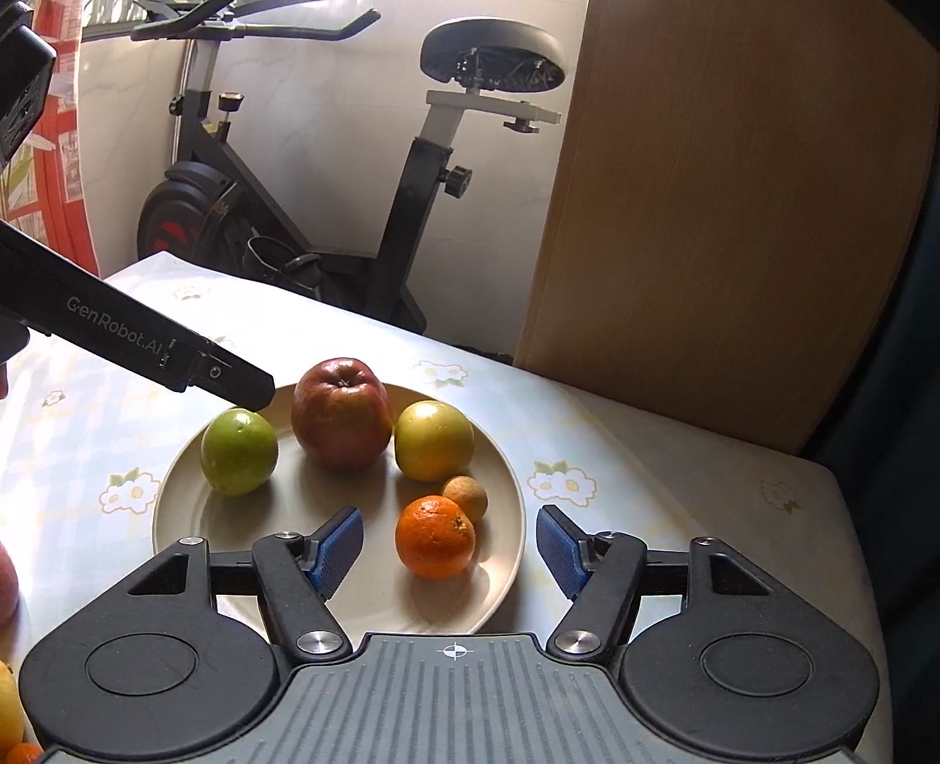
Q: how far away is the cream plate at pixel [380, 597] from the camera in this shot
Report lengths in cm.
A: 19.7 cm
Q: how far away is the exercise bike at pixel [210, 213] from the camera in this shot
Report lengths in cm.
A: 75.2 cm
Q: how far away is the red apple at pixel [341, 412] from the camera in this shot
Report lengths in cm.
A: 22.5 cm
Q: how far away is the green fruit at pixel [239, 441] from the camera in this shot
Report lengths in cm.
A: 20.9 cm
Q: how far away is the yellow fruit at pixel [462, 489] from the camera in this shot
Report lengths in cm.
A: 22.0 cm
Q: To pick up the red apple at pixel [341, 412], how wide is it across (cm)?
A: 5.7 cm
